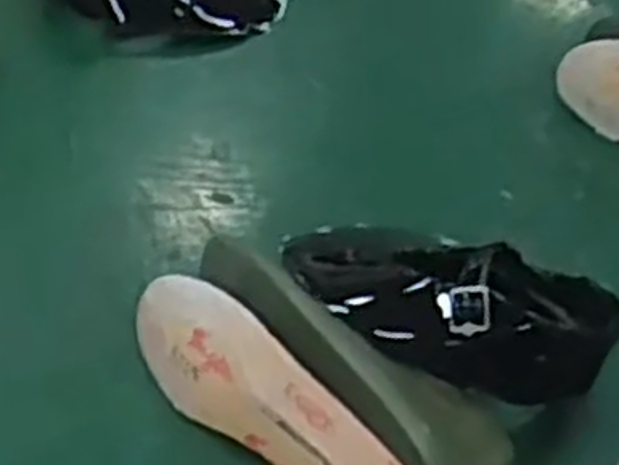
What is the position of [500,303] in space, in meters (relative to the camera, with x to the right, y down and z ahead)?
(0.097, 0.036, 0.587)

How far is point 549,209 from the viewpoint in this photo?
0.776 meters

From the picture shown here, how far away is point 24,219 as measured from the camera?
2.290 ft

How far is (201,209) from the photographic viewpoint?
2.365 ft

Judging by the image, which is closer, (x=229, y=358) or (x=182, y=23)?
(x=229, y=358)

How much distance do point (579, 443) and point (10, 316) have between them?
0.316 meters

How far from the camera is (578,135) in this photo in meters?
0.826

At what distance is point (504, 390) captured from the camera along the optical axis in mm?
601

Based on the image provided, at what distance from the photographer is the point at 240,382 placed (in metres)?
0.570

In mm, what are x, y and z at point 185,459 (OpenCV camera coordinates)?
(-62, 113, 571)

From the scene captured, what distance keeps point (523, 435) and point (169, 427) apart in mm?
186

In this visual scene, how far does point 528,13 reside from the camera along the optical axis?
0.994 m

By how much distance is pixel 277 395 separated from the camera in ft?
1.843

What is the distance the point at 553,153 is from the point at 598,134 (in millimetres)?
40

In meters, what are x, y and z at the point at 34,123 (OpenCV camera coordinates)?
(-0.190, -0.075, 0.794)

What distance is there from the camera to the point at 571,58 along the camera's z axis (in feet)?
2.750

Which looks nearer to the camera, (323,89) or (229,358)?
(229,358)

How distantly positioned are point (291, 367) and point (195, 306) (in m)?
0.063

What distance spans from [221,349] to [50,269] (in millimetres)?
143

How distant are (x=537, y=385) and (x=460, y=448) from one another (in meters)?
0.074
